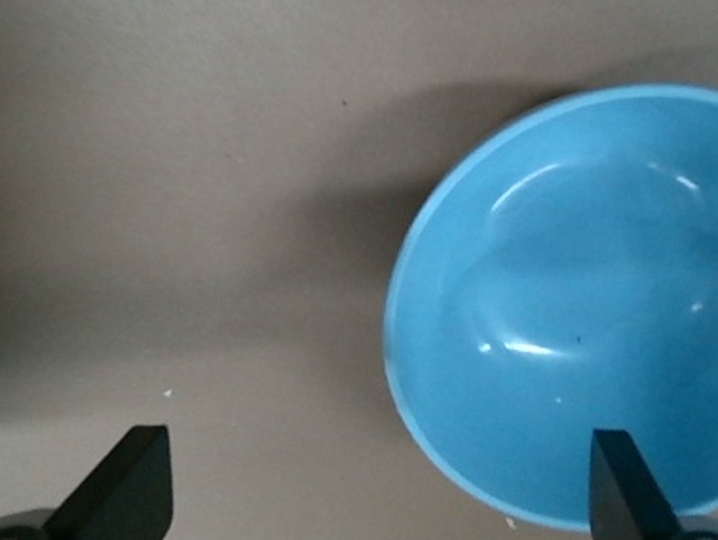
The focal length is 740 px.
In which direction and by how much should the end effector translate sideways to align with the blue bowl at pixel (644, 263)? (Unit: metres) Digits only. Count right as positive.
=> 0.083
Along the approach axis only, how far from the fingertips to the blue bowl? (Unit: metres) Digits only.
=> 0.083
For the blue bowl, give the up-or-down offset from the gripper's boresight in the wrist image. (Unit: metres) Digits only. Positive means down.
=> -0.033
